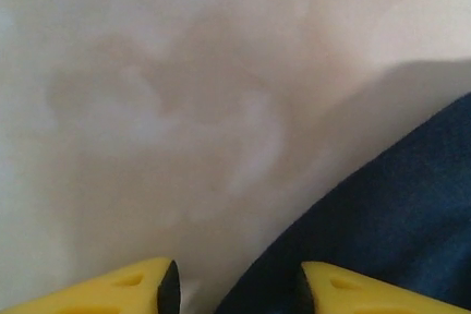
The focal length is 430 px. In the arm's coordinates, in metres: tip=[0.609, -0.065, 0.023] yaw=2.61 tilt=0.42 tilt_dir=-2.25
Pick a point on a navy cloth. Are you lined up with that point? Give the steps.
Navy cloth: at (467, 216)
Going straight down, the gripper lands at: (237, 281)
Gap right in the picture ≈ 0.051 m
Gap up in the picture ≈ 0.015 m
Picture right, in the arm's axes = (cos(yaw), sin(yaw)) = (cos(2.61), sin(2.61)) = (-0.862, 0.507)
Picture up, in the arm's axes = (-sin(yaw), cos(yaw)) = (-0.507, -0.862)
Move = gap right · picture right + gap up · picture up = 0.051 · (-0.862, 0.507) + 0.015 · (-0.507, -0.862) = (-0.052, 0.013) m
Goal = tip + move = (0.609, -0.065) + (-0.052, 0.013) = (0.557, -0.052) m
Length of the move = √((-0.052)² + 0.013²) = 0.054 m
Lined up (within 0.02 m)? 0.054 ≥ 0.02, so no
